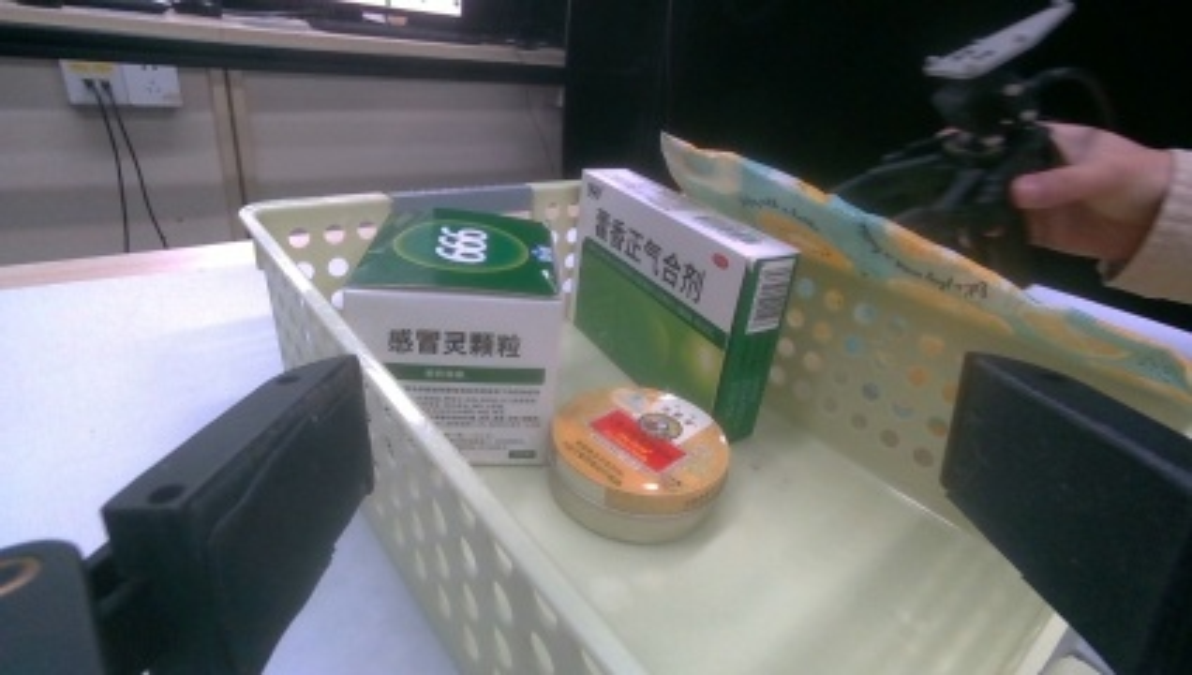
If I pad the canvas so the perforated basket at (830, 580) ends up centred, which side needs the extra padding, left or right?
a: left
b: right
b
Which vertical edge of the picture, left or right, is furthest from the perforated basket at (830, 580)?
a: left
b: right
a
